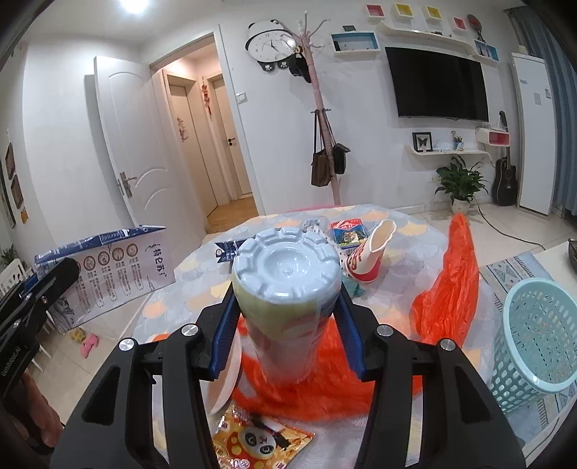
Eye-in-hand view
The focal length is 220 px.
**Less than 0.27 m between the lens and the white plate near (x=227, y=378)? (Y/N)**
Y.

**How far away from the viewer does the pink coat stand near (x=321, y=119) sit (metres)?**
1.369 m.

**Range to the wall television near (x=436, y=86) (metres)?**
1.221 m.

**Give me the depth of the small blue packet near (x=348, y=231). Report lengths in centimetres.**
38.8 cm.

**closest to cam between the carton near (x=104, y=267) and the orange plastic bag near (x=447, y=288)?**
The carton.

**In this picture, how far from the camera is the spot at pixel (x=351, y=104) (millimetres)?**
1478 mm.

